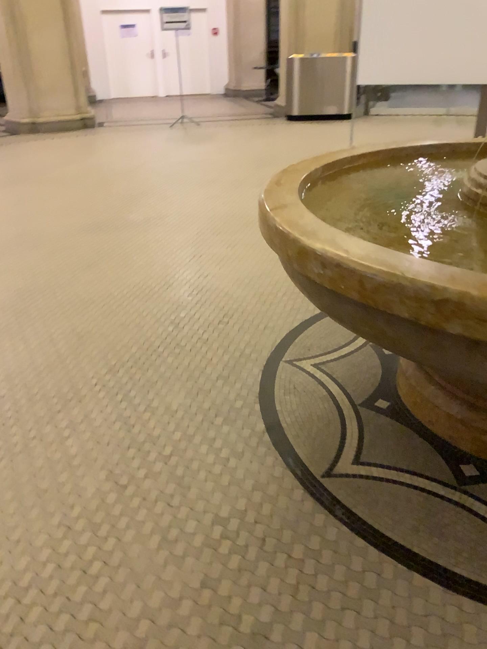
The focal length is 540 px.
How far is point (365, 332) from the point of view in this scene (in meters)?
1.33

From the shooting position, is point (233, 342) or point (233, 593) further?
point (233, 342)

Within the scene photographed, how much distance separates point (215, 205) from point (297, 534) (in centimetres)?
350

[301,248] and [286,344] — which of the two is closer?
[301,248]

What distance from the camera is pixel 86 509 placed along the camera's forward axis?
1614mm

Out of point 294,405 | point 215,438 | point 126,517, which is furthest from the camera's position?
point 294,405

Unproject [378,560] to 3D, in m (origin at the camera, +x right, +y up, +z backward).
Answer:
(0.36, -0.65, -1.43)

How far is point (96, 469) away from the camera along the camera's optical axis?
177 cm

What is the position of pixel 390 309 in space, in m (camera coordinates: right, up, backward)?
(0.32, 0.02, -1.17)

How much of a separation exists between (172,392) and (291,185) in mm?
932

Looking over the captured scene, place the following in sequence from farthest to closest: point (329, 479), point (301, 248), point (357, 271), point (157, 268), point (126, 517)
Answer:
point (157, 268) > point (329, 479) > point (126, 517) > point (301, 248) > point (357, 271)

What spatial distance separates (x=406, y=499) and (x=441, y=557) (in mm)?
215

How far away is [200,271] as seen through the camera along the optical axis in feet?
10.9

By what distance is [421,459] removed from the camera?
1772mm

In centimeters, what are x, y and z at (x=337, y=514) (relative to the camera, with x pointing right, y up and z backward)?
(28, -58, -157)

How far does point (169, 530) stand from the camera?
5.07 feet

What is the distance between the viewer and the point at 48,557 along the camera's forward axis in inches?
57.8

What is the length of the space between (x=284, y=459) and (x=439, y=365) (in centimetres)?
74

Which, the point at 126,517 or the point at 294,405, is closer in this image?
the point at 126,517

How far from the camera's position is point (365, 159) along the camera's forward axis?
7.64ft

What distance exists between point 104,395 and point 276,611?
1124mm

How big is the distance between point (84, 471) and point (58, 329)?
3.56 ft

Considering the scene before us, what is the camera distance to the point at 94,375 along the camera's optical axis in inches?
89.8
